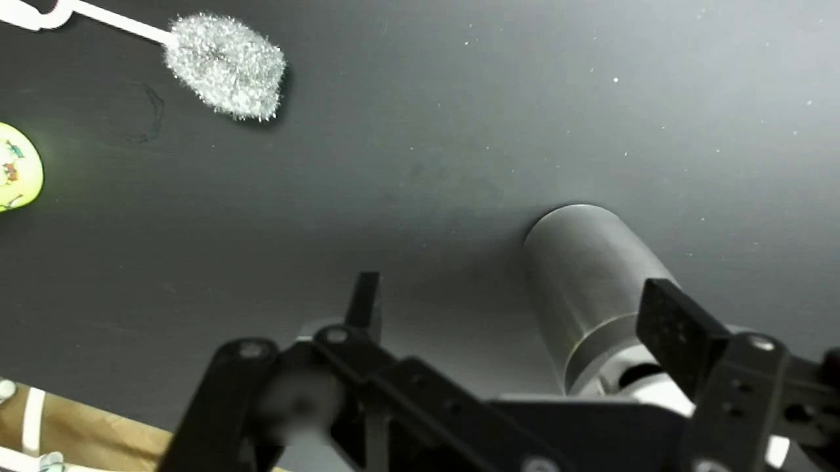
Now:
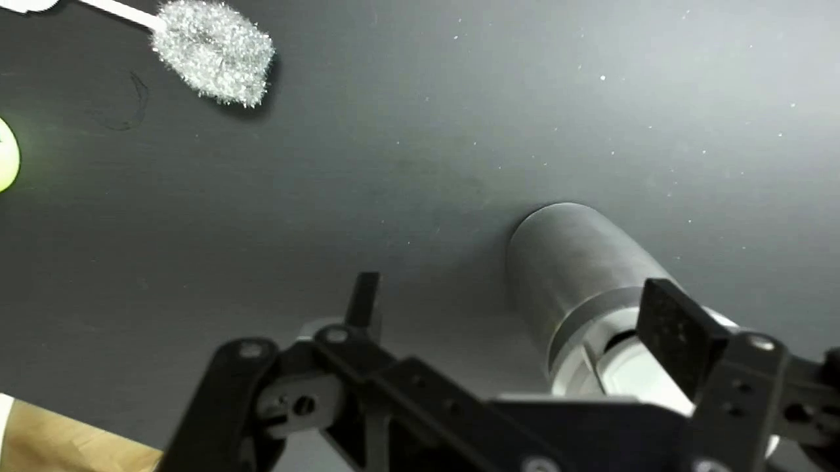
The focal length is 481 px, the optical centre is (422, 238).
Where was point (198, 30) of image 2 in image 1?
[210, 47]
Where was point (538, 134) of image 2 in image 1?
[551, 137]
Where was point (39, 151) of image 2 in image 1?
[61, 165]
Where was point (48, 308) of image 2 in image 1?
[80, 313]
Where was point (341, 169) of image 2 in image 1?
[356, 176]
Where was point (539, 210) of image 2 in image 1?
[553, 211]
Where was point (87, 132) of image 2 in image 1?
[106, 145]
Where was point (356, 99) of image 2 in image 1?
[368, 107]
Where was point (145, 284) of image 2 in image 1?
[171, 289]
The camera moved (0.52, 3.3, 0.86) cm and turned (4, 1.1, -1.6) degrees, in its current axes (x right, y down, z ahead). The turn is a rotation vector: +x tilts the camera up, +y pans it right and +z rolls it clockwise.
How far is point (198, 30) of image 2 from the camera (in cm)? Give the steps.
Match in image 1: (210, 47)
Lens distortion: small
Corrected for the turn = (210, 47) rotated by (-4, -1.1, 1.6) degrees = (209, 78)
Disparity in y = 78 - 30 = 48 px
Pixels from centre = 78 - 238 = -160 px
Depth = (focal length * move down - pixels from centre * move ahead) / disparity = (481 * 3.3 - (-160) * 0.86) / 48 = (1587.3 - (-137.6)) / 48 = 1724.9 / 48 = 35.9 cm
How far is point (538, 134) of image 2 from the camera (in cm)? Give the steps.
Match in image 1: (551, 137)
Lens distortion: small
Corrected for the turn = (551, 137) rotated by (-4, -1.1, 1.6) degrees = (542, 175)
Disparity in y = 175 - 134 = 41 px
Pixels from centre = 175 - 238 = -63 px
Depth = (focal length * move down - pixels from centre * move ahead) / disparity = (481 * 3.3 - (-63) * 0.86) / 41 = (1587.3 - (-54.18)) / 41 = 1641.48 / 41 = 40.0 cm
